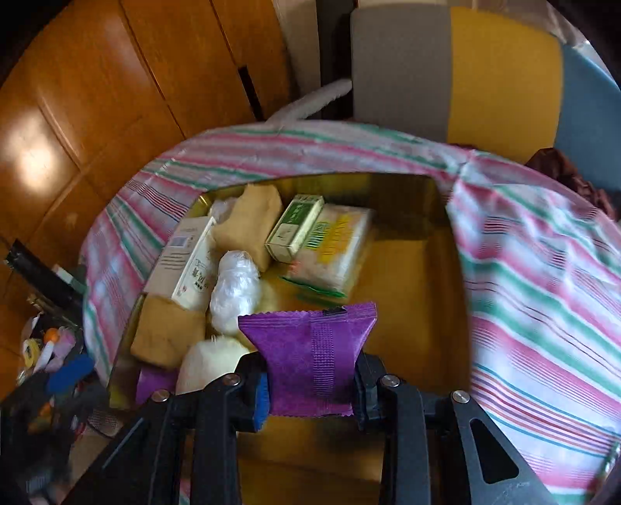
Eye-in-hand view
Euclidean point (x=288, y=294)–point (x=347, y=352) (inches) = 5
point (x=347, y=352) depth (inches) = 4
range point (x=283, y=129) to point (x=372, y=445) (inches) = 20
camera range to point (x=268, y=263) (inches) = 9
point (x=372, y=445) camera distance (inches) = 5
camera depth of point (x=335, y=251) (inches) = 8
camera proximity point (x=133, y=385) vs point (x=283, y=129) = point (x=133, y=385)
point (x=133, y=385) to point (x=268, y=263) straight line (inches) = 8
